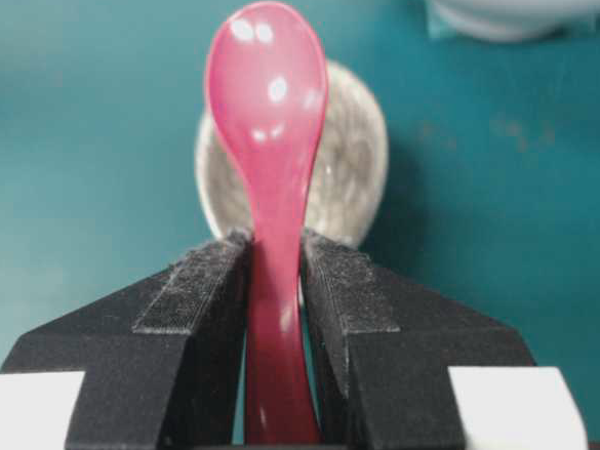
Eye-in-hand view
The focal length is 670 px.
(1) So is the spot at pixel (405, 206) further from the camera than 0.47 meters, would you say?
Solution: No
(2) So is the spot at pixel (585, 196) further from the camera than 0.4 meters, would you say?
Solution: No
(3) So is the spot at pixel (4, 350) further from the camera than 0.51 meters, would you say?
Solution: No
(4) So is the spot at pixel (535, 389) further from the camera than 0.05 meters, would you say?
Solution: Yes
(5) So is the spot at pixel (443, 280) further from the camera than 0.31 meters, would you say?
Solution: No
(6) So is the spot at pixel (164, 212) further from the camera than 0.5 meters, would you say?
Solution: No
